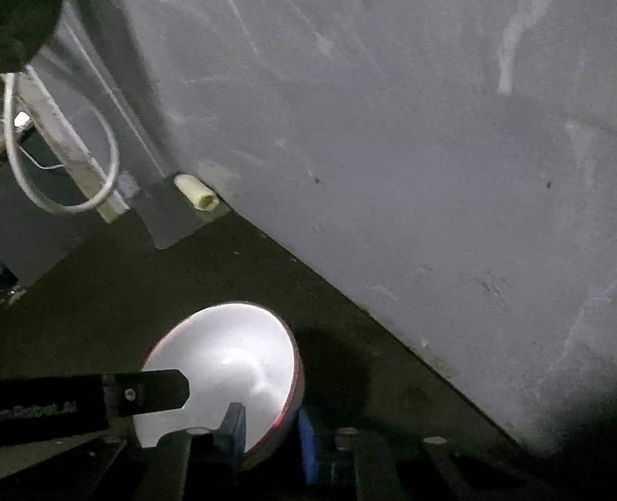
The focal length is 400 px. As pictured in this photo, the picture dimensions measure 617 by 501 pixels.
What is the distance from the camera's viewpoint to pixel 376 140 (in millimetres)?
131

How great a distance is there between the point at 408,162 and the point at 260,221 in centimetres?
21.6

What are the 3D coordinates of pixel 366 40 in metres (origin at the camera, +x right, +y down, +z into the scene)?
(0.017, -0.059, 0.101)

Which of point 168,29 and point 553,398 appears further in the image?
point 168,29

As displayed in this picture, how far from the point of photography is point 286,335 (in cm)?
15.8

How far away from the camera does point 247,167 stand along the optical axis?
26.9 centimetres

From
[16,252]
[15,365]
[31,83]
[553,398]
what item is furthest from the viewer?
[16,252]

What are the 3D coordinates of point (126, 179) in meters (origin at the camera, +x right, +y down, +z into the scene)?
(-0.257, -0.108, 0.534)

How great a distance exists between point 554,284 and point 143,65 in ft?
1.168

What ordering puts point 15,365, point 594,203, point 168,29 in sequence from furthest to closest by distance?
point 15,365 > point 168,29 > point 594,203

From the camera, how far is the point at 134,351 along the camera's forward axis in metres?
0.277

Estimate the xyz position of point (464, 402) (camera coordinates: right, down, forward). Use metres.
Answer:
(0.076, 0.069, 0.173)

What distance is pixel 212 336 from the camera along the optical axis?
0.186 metres

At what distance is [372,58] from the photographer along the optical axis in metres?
0.105

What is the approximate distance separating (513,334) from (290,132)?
0.414 ft

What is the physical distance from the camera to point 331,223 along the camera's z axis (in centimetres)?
20.8

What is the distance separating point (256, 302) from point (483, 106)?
216 mm

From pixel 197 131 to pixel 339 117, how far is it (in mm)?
216

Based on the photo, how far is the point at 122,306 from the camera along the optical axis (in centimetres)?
32.9

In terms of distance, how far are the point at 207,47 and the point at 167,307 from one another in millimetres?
201

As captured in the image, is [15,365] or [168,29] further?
[15,365]

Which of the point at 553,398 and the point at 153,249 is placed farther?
the point at 153,249

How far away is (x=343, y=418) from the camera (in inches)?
7.37
